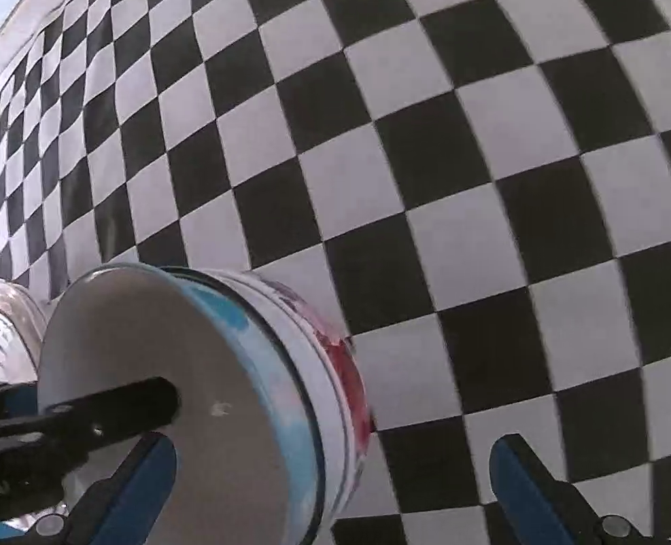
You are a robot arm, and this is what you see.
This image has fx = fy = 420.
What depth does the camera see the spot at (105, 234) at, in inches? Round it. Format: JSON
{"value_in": 10}
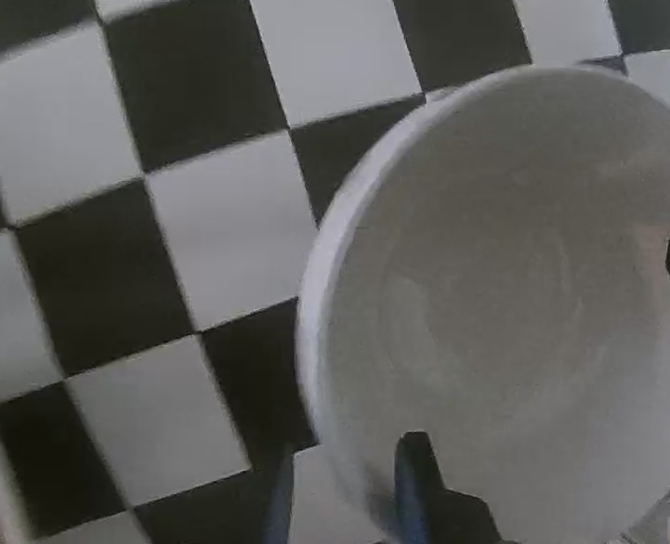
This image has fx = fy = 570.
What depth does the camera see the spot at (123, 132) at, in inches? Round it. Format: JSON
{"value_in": 5}
